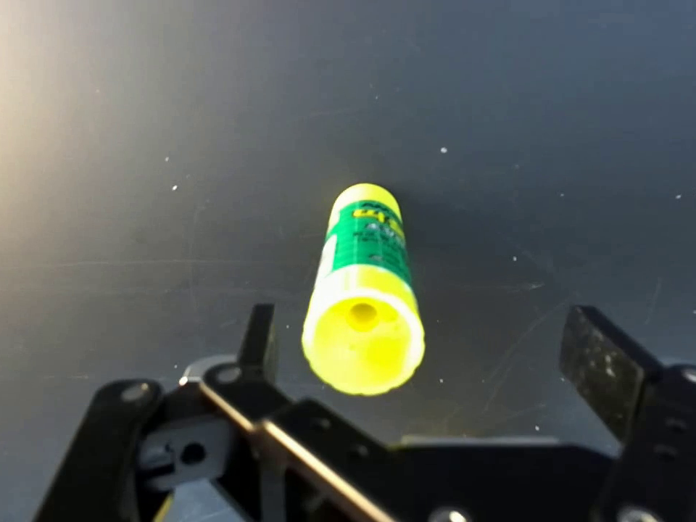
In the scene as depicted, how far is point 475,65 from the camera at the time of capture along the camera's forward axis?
215 millimetres

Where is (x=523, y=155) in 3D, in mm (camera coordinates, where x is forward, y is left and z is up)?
(227, -73, 44)

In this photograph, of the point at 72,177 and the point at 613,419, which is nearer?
the point at 613,419

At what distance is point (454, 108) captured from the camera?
0.725 ft

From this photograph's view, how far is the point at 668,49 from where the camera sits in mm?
210

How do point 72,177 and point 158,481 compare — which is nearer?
point 158,481

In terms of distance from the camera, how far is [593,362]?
0.145 metres

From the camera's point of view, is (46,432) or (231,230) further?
(46,432)

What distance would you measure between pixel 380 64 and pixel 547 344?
15.1 cm

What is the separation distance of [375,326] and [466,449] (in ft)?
0.145

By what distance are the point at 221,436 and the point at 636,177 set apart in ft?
0.659

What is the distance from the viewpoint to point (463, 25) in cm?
21.0

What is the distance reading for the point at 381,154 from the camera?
22.9 cm

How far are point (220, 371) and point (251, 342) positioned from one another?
17mm

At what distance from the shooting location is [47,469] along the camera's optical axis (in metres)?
0.303

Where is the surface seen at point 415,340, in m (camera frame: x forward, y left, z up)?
(0.131, -0.016, -0.019)

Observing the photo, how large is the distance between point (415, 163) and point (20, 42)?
17.4cm

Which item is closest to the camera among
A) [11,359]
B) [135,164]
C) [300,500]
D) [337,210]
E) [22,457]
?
[300,500]

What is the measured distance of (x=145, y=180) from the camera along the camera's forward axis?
0.779 ft

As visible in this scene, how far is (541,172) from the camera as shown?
0.229 m

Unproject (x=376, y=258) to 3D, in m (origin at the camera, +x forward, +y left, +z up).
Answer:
(0.143, -0.008, 0.001)

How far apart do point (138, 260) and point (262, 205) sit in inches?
2.70

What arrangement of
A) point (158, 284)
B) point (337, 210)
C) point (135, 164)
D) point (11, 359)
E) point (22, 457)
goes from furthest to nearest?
point (22, 457)
point (11, 359)
point (158, 284)
point (135, 164)
point (337, 210)
